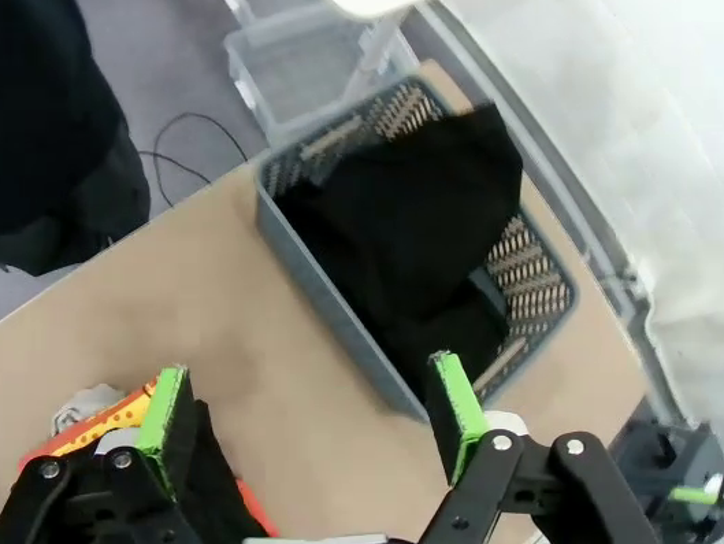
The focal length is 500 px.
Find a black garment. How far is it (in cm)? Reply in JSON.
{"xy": [408, 215], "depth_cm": 47.5}
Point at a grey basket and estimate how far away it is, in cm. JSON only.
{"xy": [523, 267], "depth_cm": 52.6}
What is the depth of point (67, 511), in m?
0.084
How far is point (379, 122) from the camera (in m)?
0.568
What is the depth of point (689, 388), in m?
1.530
